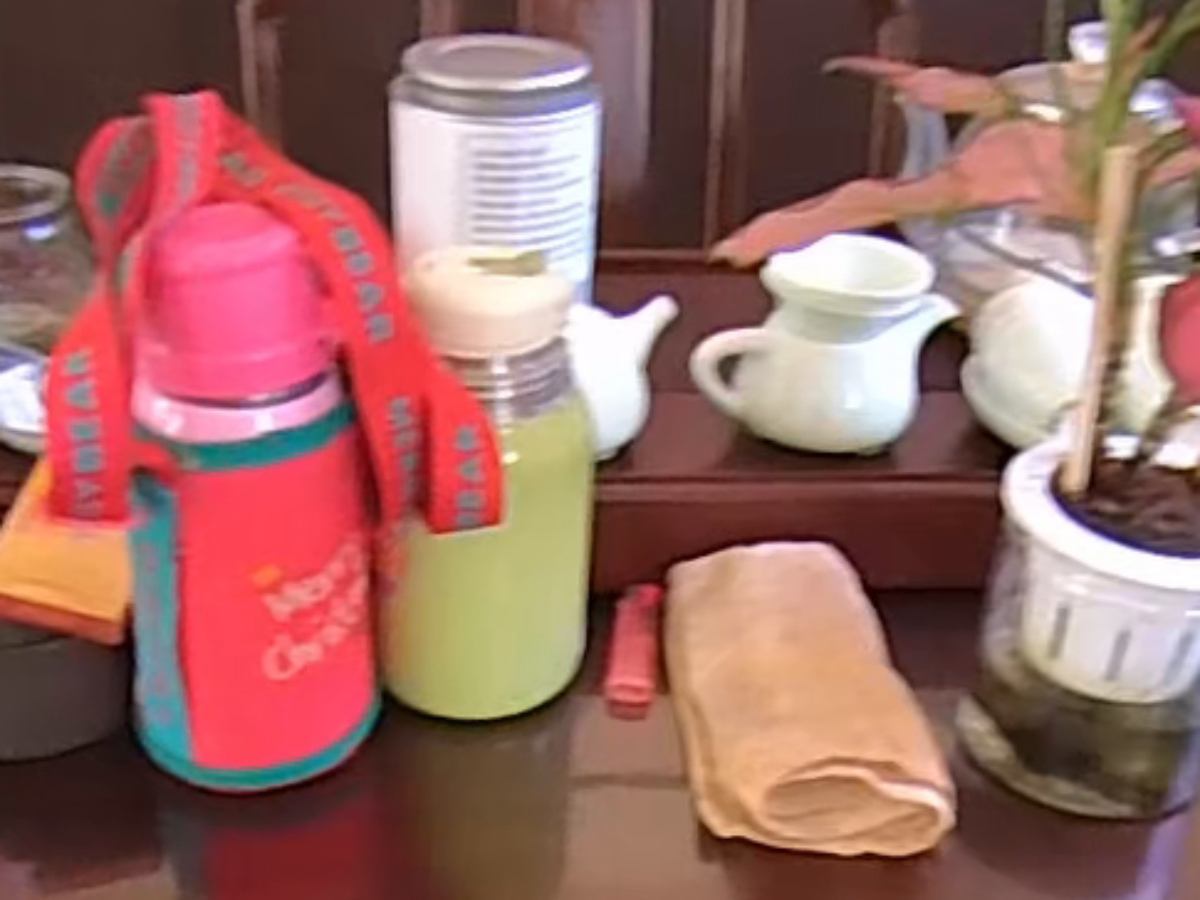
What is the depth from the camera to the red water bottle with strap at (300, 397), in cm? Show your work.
Opposite edges: (106, 123), (350, 760)
True span parallel to the image plane ≈ 25.6 cm
Span in pixels = sqrt((350 - 106)^2 + (760 - 123)^2) = 682 px
Focal length ≈ 1460 px
Distance = focal length * true span / span in pixels = 1460 * 25.6 / 682 = 54.8 cm
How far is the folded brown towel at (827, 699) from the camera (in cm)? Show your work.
Opposite edges: (811, 542), (811, 855)
True span parallel to the image plane ≈ 13.0 cm
Span in pixels = 855 - 542 = 313 px
Distance = focal length * true span / span in pixels = 1460 * 13.0 / 313 = 60.6 cm
